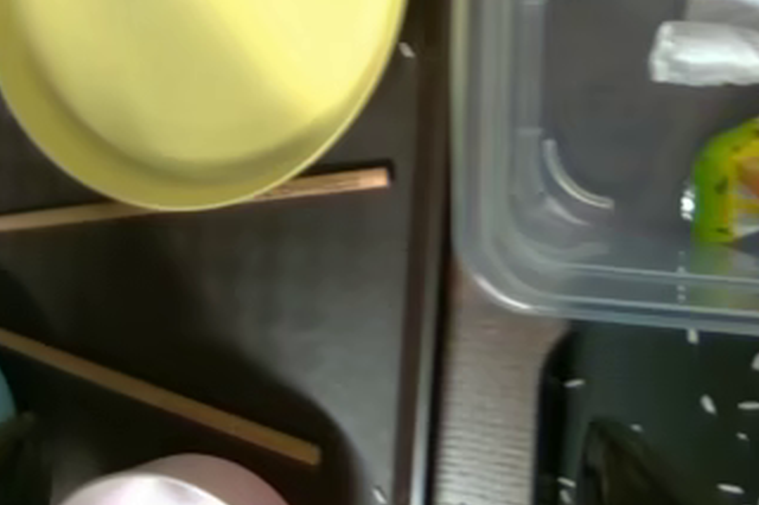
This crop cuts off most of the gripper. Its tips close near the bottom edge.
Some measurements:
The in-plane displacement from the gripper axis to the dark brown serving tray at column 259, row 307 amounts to 2.0cm left and 10.1cm down.
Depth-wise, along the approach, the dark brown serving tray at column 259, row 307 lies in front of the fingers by 20.0cm.
